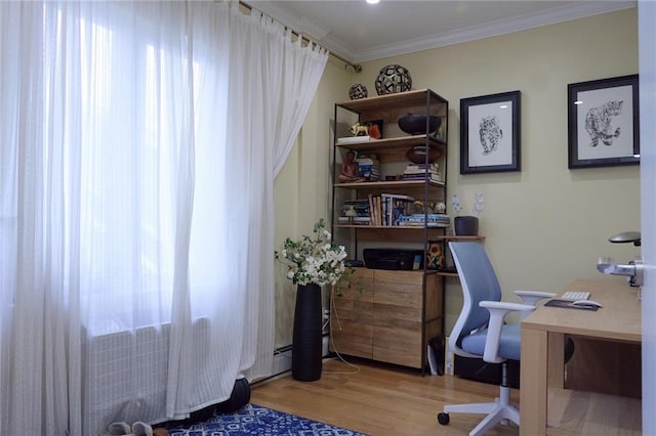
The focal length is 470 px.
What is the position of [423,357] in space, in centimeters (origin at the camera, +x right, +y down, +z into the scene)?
(71, 103, 348)

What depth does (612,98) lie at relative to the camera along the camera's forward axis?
3225 mm

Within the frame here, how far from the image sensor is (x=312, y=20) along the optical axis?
3621 mm

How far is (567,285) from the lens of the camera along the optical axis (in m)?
3.33

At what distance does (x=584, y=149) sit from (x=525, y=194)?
1.63ft

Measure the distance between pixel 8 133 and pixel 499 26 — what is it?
131 inches

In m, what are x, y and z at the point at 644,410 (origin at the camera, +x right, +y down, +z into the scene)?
(0.49, 0.30, 0.74)

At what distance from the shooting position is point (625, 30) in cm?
322

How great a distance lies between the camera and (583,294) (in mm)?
2338

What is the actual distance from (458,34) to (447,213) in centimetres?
144

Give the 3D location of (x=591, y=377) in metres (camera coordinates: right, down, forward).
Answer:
(1.17, 0.71, 2.10)

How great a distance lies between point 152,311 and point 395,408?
5.00ft

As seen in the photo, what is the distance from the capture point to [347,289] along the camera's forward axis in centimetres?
385

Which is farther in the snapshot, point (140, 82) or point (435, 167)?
point (435, 167)

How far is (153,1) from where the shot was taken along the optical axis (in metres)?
2.48

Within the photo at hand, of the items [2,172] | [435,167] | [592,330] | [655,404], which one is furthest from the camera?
[435,167]

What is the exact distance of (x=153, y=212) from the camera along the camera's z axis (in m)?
2.48

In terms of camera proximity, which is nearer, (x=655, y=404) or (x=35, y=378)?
(x=655, y=404)

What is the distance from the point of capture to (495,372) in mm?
3344

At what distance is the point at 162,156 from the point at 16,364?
1.18m

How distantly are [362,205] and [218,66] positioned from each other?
1655 mm

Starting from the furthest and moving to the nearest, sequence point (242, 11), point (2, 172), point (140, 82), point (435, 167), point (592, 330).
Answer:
point (435, 167)
point (242, 11)
point (140, 82)
point (2, 172)
point (592, 330)

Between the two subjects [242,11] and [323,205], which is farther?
[323,205]
